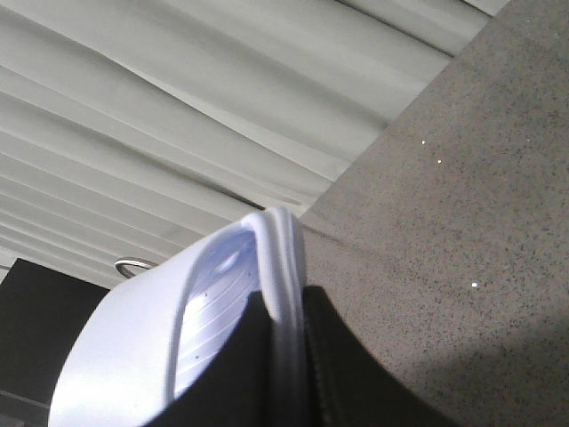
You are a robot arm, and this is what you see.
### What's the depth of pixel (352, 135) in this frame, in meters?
Depth: 0.790 m.

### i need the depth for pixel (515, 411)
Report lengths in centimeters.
Estimated at 29.0 cm.

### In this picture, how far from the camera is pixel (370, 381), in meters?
Looks like 0.072 m.

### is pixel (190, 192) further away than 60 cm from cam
yes

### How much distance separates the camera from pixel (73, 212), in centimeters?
Depth: 132.0 cm.

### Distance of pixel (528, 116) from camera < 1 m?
yes

